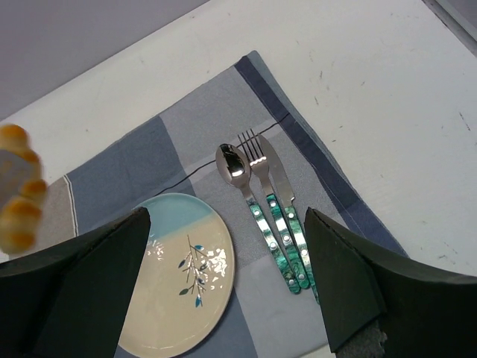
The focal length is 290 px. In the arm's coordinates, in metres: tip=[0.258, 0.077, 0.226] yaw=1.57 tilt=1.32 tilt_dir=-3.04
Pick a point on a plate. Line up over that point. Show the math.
Plate: pixel (182, 289)
Where the gripper would land: (302, 268)
Gap right in the image ≈ -0.152 m
Gap up in the image ≈ -0.020 m
Image right, in the arm's axes = (cos(yaw), sin(yaw)) = (cos(1.57), sin(1.57)) = (0.001, 1.000)
Image up, in the arm's axes = (-sin(yaw), cos(yaw)) = (-1.000, 0.001)
Move = gap right × image right + gap up × image up = -0.152 × (0.001, 1.000) + (-0.020) × (-1.000, 0.001) = (0.020, -0.152) m
New position = tip + move = (0.258, 0.077) + (0.020, -0.152) = (0.278, -0.075) m
Length of the move = √(0.020² + (-0.152)²) = 0.153 m
Lined up already (within 0.02 m)? 0.153 ≥ 0.02, so no
